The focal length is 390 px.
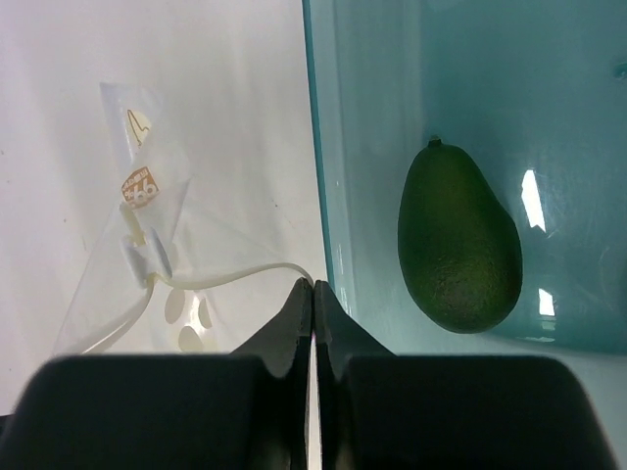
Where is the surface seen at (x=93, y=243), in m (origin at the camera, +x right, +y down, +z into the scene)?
(-0.221, 0.004, 0.376)

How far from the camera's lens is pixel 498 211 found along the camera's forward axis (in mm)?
180

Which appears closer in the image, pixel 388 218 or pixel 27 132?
pixel 388 218

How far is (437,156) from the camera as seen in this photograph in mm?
190

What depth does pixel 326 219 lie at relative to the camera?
265mm

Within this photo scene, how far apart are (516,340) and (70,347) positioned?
0.450 m

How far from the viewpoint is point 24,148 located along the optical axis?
38.5 cm

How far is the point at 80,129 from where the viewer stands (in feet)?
1.131

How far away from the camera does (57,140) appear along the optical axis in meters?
0.362

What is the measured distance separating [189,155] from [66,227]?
18.6 centimetres

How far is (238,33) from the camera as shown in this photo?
259 mm

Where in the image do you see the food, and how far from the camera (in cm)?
(459,250), 17.7 cm

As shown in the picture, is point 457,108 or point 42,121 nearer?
point 457,108

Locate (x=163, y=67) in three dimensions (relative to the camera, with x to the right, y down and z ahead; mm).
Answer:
(-118, -132, 291)

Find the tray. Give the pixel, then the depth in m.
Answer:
(392, 88), 0.226 m

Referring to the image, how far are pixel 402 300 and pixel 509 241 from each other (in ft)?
0.310

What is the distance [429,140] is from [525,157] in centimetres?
5.2

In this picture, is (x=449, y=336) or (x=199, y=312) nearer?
(x=449, y=336)

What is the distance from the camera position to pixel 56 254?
406mm
